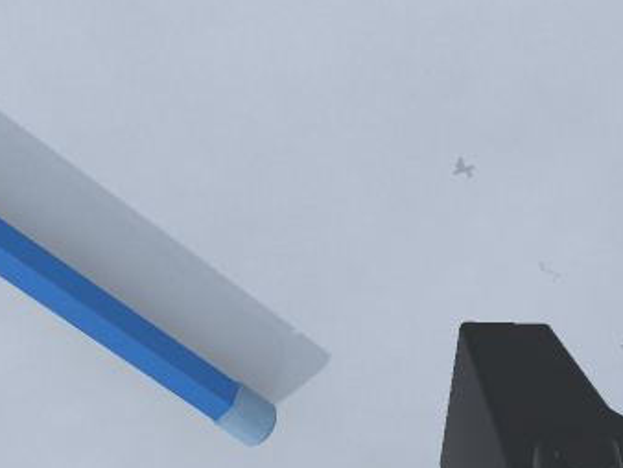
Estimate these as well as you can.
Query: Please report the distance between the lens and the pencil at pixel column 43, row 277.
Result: About 168mm
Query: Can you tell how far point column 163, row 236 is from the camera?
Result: About 176mm
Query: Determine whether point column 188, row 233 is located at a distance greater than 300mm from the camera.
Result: No
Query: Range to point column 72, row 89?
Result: About 161mm
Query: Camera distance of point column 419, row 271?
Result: About 184mm
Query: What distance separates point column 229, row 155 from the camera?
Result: About 170mm
